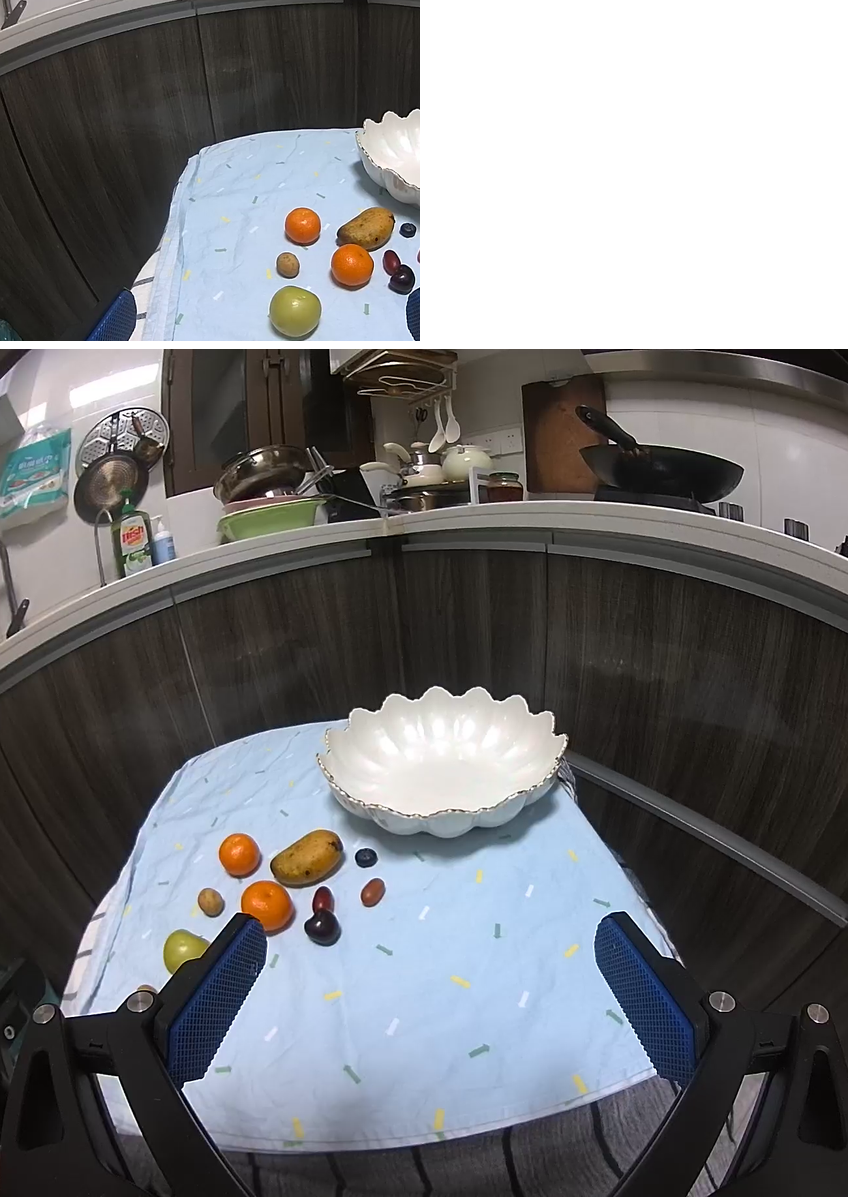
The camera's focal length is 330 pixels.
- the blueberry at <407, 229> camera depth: 35 cm.
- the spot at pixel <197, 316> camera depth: 32 cm.
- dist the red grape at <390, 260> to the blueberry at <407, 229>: 7 cm.
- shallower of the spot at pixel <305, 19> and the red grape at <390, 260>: The red grape at <390, 260>.
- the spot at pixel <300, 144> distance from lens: 61 cm.
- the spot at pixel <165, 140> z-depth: 68 cm.
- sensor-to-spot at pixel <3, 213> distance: 57 cm.
